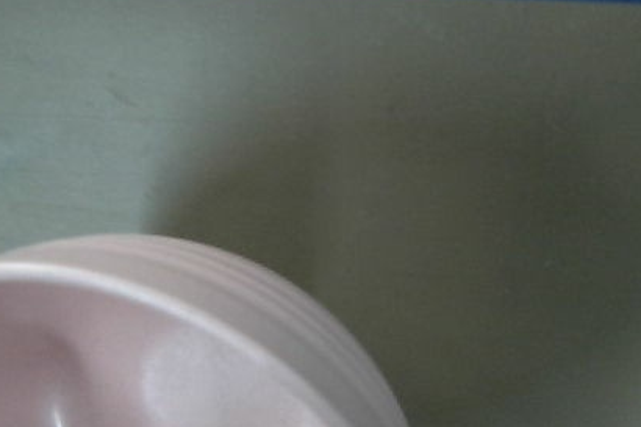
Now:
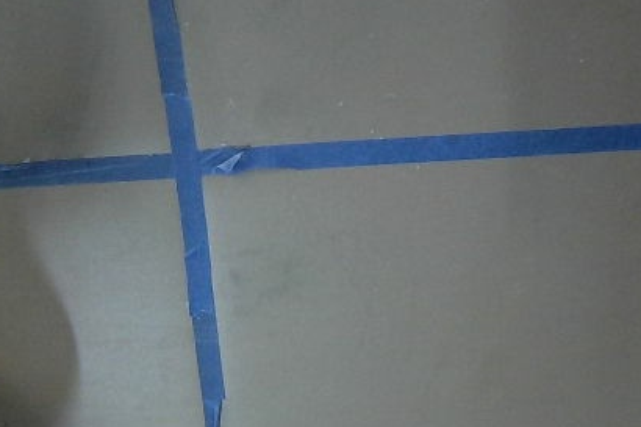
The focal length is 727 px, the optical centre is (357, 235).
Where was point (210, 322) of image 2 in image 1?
out of view
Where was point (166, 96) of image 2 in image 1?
out of view
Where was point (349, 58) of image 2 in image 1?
out of view
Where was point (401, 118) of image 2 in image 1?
out of view
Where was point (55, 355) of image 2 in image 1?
out of view
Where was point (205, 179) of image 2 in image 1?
out of view
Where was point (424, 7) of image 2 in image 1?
out of view
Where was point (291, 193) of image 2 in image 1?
[2, 16]
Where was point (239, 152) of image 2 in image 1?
out of view
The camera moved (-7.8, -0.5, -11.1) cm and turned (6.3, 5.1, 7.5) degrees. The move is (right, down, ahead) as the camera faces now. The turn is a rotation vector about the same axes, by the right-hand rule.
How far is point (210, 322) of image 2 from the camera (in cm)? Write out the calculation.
Match in image 1: out of view, so can't triangulate
Estimated depth ~ 29.3 cm
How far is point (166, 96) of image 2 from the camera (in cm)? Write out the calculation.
Match in image 1: out of view, so can't triangulate
Estimated depth ~ 26.7 cm
